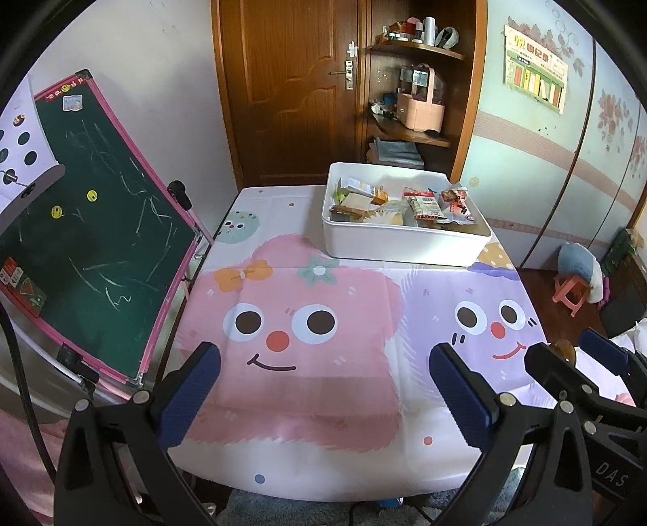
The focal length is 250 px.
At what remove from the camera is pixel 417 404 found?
0.911 feet

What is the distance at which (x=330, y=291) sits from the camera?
1.335 ft

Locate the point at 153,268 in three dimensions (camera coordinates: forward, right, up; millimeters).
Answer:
(531, -429, 14)

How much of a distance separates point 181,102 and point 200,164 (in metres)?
0.385

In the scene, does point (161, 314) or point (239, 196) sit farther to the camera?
point (239, 196)

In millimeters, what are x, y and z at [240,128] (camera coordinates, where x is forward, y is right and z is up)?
(1382, -537, 966)

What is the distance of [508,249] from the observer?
3.945 feet

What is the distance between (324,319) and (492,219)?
1191mm

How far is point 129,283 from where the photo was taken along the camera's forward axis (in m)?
0.451

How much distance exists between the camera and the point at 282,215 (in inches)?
21.65

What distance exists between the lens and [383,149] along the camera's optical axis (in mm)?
1246

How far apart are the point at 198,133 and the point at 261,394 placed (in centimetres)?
133.9

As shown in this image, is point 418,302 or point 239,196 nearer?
point 418,302

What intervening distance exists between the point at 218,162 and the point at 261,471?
1598 mm

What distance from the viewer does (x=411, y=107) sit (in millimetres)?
858

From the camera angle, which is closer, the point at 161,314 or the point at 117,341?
the point at 117,341

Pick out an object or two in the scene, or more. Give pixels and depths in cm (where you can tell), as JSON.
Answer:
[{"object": "white bin", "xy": [400, 246], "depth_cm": 41.0}, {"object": "table", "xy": [323, 445], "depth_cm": 24.9}, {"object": "green chalkboard easel", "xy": [93, 226]}]

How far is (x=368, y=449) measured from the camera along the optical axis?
0.797ft
